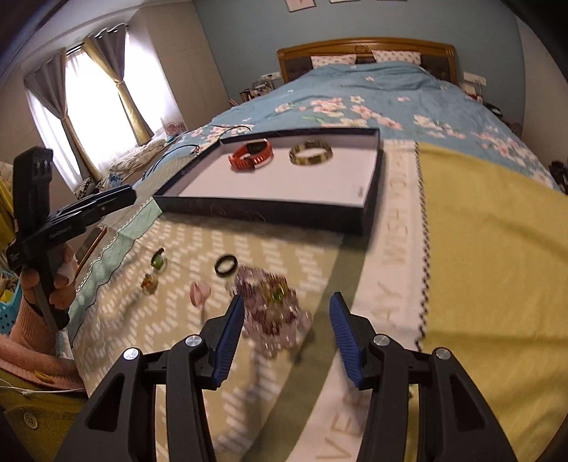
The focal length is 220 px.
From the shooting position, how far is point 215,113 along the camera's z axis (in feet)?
7.717

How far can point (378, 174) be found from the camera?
212 mm

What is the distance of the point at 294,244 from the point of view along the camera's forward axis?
0.622ft

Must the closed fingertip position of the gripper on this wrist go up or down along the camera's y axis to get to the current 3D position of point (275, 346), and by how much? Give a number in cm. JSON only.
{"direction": "down", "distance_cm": 2.9}

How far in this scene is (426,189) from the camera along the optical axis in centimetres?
19.4

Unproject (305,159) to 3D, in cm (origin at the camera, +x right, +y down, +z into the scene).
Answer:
(2.6, -11.5, 27.3)

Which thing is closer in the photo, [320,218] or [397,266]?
[397,266]

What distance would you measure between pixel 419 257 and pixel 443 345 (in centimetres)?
7.2

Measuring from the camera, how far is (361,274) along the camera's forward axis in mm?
153

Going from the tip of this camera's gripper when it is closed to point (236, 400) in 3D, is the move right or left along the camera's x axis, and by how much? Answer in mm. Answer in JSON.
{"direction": "left", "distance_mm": 32}

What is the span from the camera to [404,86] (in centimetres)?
101.0

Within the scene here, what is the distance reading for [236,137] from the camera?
36.6 centimetres

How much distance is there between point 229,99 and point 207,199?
3.051m

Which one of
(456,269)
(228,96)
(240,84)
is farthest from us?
(228,96)

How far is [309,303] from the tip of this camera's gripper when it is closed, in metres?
0.025

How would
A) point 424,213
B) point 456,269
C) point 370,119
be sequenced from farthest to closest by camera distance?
1. point 370,119
2. point 424,213
3. point 456,269

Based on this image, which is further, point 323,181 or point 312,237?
point 323,181

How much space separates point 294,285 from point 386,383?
0.367 ft

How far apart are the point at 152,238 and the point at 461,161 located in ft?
1.426

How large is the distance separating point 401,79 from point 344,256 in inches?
66.78

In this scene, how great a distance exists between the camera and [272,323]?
14.1cm

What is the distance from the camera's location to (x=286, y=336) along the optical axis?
136 mm

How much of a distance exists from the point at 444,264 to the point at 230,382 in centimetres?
17.6

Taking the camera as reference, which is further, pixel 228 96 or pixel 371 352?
pixel 228 96

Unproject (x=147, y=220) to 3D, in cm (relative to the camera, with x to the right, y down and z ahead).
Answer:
(-22.4, -4.2, 30.2)

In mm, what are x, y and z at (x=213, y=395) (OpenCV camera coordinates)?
(-48, 99, 115)

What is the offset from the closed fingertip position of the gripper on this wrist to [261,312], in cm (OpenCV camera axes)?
(-1.8, 0.9, 1.7)
